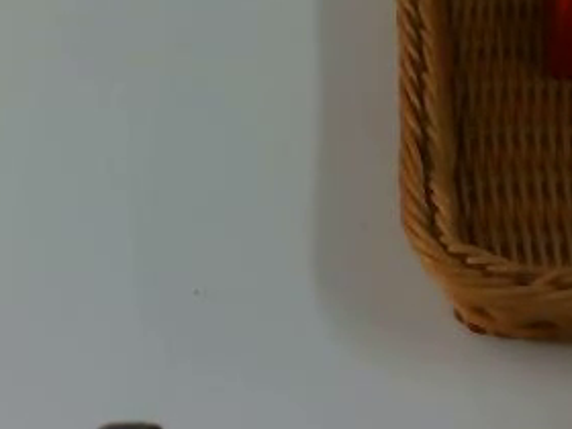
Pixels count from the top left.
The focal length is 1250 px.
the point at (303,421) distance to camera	17.3 in.
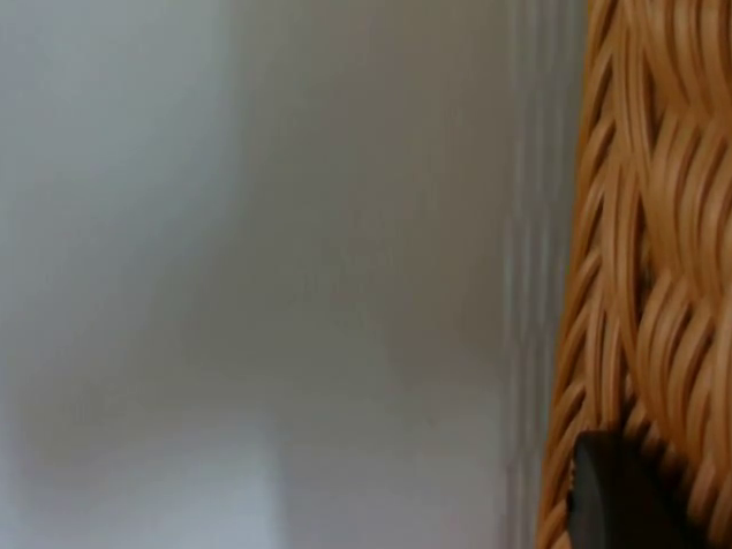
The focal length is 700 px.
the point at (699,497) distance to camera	3.6 in.
